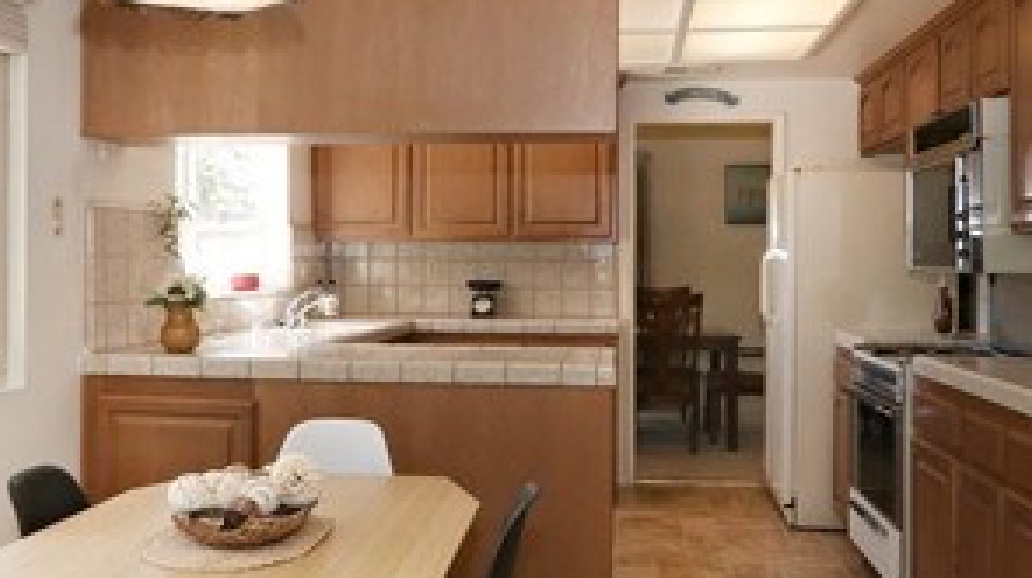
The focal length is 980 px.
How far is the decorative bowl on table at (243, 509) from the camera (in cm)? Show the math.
Edge pixels: (168, 517), (320, 492)
Actual size ≈ 29.0 cm
Size in pixels = √((320 − 168)² + (517 − 492)²) = 154 px
Depth = focal length × actual size ÷ size in pixels = 980 × 29.0 ÷ 154 = 184.5 cm
